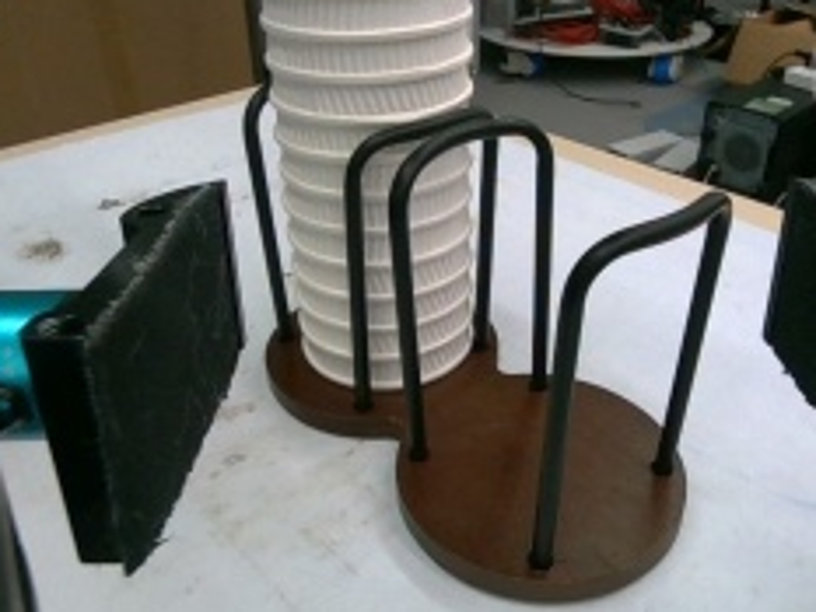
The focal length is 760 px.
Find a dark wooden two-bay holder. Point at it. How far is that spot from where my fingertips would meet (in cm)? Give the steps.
Where the fingertips would meet: at (505, 312), depth ≈ 11.2 cm
Dark wooden two-bay holder: at (520, 543), depth ≈ 25.3 cm
Forward = object depth - fingertip depth = 25.3 - 11.2 = 14.1 cm
Right of the fingertips ≈ 1.6 cm
Down from the fingertips ≈ 8.5 cm
Distance = sqrt(forward^2 + right^2 + down^2) = sqrt(14.1^2 + 1.6^2 + 8.5^2) = 16.5 cm
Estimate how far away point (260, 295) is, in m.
0.41
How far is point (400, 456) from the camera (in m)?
0.29
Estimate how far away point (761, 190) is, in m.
1.61
